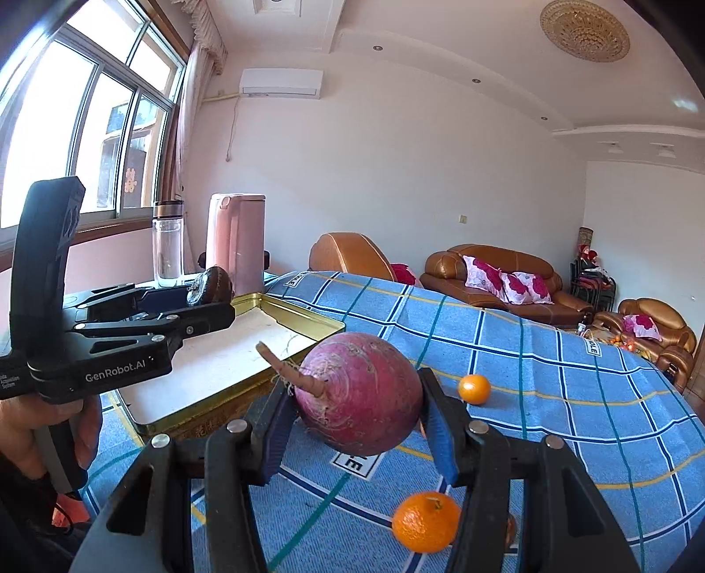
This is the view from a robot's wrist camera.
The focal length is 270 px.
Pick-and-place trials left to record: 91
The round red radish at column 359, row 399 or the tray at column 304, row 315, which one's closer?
round red radish
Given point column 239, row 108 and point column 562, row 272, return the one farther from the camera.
point column 562, row 272
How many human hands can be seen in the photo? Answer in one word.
One
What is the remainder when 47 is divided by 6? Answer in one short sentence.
The remainder is 5.
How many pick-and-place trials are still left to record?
91 trials
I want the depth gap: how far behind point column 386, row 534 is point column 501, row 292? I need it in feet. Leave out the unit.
7.0
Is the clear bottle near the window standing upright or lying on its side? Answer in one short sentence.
The clear bottle is standing upright.
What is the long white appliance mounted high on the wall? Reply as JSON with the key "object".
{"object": "air conditioner"}
